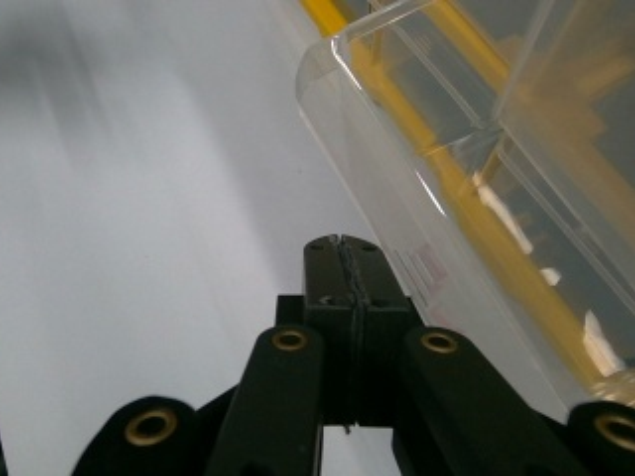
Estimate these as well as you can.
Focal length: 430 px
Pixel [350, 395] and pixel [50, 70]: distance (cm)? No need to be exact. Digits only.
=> 42
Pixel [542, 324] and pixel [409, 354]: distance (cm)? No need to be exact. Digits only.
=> 22
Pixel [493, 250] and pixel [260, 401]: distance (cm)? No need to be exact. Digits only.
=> 24
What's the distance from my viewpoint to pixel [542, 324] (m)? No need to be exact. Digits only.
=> 0.25
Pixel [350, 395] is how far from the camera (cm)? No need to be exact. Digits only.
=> 8
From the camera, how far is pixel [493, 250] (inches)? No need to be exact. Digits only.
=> 10
